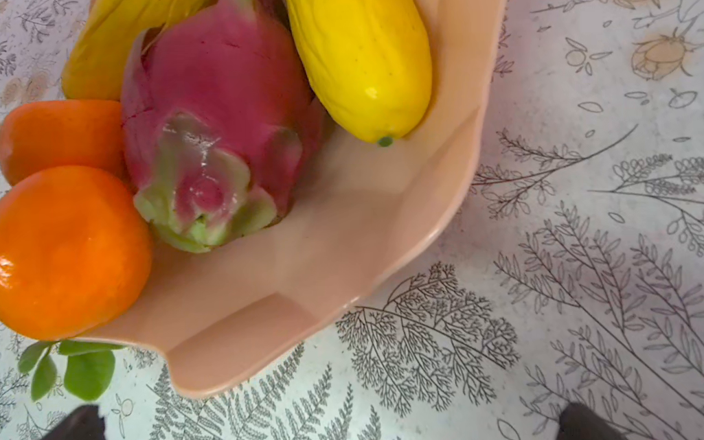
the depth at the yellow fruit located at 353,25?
16.7 cm.
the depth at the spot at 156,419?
24.7 cm.
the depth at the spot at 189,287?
21.7 cm.
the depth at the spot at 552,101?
20.1 cm.
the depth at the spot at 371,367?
20.7 cm.
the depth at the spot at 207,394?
15.1 cm.
